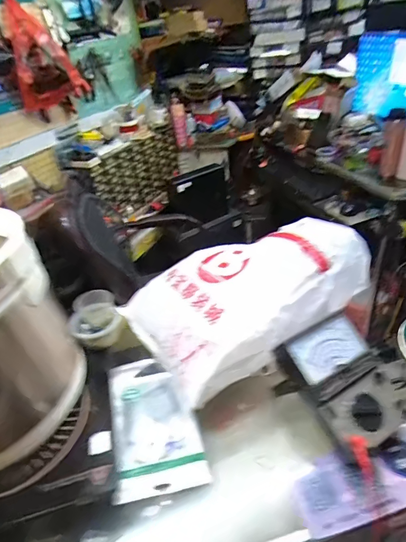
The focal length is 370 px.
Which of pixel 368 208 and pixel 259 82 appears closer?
pixel 368 208

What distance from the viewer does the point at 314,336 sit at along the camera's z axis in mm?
501

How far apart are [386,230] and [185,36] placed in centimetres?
143.6

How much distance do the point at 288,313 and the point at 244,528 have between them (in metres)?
0.354

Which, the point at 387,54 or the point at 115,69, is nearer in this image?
the point at 387,54

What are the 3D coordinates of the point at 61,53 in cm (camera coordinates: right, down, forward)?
(-51.3, -78.5, 133.6)

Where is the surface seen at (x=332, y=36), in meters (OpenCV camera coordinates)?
(0.632, -1.142, 1.802)

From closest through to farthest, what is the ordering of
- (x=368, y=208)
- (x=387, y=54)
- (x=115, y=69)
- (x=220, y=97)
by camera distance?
(x=368, y=208)
(x=387, y=54)
(x=115, y=69)
(x=220, y=97)

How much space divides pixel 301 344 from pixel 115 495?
0.980 ft

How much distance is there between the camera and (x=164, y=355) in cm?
59.3

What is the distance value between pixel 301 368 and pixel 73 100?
151.0cm

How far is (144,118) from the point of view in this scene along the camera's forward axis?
178.4cm

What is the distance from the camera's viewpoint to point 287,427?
0.620m

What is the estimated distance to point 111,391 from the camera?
57.4 centimetres

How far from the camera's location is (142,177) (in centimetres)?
176.9

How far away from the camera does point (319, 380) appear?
1.536ft

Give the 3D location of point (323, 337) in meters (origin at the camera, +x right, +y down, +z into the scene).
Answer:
(0.163, 0.090, 0.503)

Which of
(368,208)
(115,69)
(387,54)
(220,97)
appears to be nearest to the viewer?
(368,208)

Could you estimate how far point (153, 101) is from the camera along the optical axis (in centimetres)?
194.0

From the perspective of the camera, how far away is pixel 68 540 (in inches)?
21.06

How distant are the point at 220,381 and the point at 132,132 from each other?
1523mm

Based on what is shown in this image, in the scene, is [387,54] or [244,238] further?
[244,238]

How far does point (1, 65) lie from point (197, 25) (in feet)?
3.451
